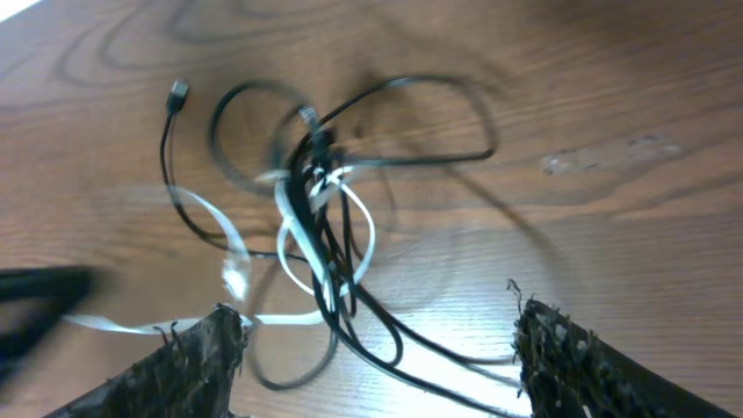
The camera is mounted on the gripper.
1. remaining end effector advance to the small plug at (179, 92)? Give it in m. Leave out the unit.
0.340
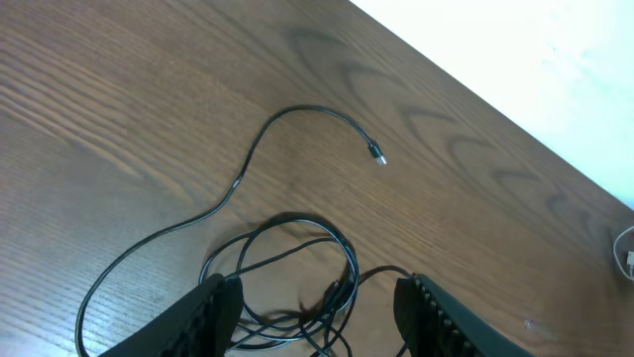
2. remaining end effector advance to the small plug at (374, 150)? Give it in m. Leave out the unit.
0.355
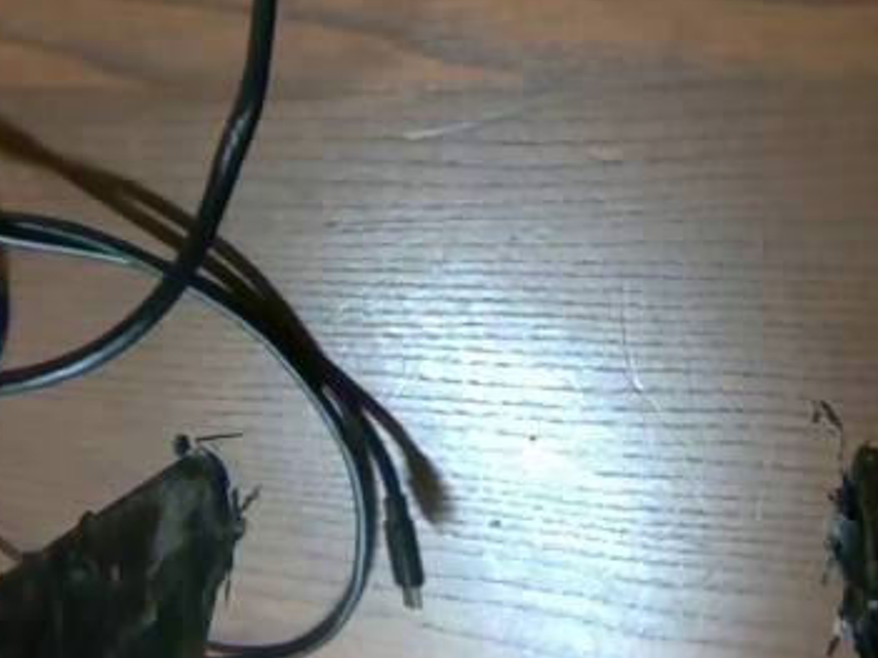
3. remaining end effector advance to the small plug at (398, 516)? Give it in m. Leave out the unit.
0.116
